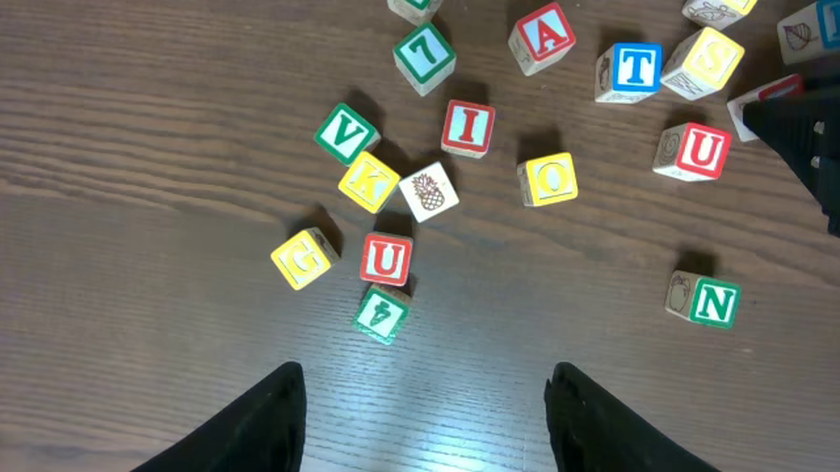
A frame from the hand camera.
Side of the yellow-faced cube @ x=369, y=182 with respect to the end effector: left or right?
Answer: Left
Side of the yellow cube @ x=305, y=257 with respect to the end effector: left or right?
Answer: Left
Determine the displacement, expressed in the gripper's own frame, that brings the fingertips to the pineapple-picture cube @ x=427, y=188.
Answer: Right: 0.003 m; down: 0.021 m; forward: 0.189 m
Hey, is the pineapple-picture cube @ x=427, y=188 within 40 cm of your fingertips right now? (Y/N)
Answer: Y
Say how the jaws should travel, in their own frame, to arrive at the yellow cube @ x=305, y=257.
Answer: Left: 0.077 m; down: 0.063 m; forward: 0.174 m
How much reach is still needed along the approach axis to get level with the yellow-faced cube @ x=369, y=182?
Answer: 0.191 m
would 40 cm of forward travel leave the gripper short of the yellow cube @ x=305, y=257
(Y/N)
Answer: N
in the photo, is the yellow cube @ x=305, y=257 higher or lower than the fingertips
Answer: Higher
